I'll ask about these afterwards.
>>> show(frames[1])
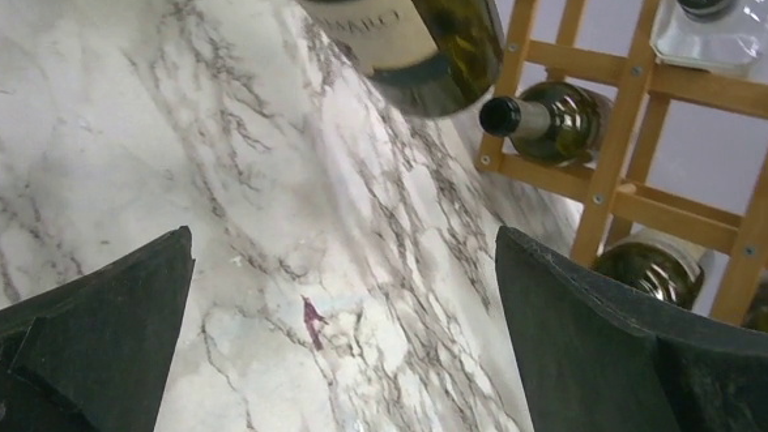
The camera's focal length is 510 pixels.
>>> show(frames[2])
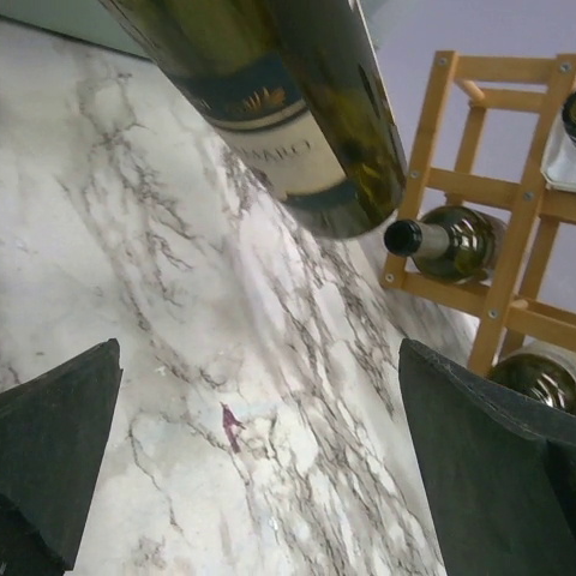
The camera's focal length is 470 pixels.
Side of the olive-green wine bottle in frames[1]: right.
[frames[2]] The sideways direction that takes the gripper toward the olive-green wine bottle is right.
